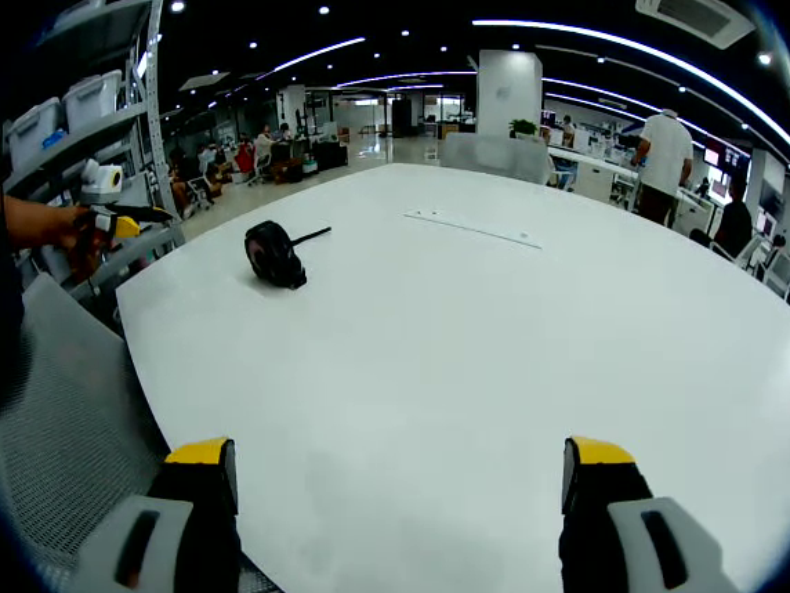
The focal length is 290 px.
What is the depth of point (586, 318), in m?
0.33
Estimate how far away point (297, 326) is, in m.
0.34
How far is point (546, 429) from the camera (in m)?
0.21
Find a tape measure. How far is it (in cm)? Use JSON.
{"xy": [275, 255], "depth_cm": 37.9}
